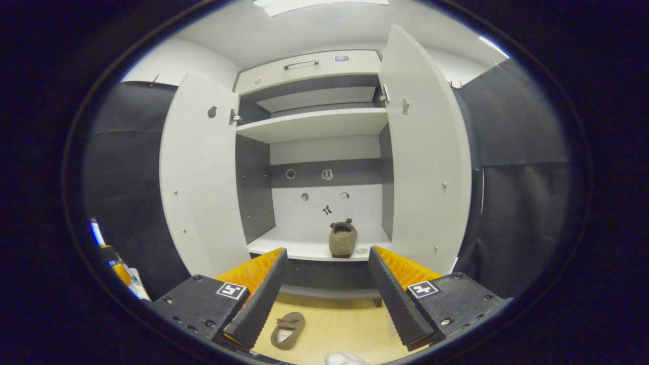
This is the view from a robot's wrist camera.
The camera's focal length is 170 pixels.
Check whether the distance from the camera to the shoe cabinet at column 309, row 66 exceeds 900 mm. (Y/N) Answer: N
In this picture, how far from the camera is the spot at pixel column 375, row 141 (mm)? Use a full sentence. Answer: From where the picture was taken, the spot at pixel column 375, row 141 is about 673 mm away.
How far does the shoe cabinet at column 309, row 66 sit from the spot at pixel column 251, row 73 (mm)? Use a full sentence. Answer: The distance of the spot at pixel column 251, row 73 from the shoe cabinet at column 309, row 66 is about 213 mm.
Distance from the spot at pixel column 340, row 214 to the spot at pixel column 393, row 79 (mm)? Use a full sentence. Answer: The vector from the spot at pixel column 393, row 79 to the spot at pixel column 340, row 214 has a length of 622 mm.
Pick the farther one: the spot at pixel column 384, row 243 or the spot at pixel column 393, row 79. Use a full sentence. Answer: Of the pair the spot at pixel column 384, row 243 and the spot at pixel column 393, row 79, the one farther out is the spot at pixel column 384, row 243.
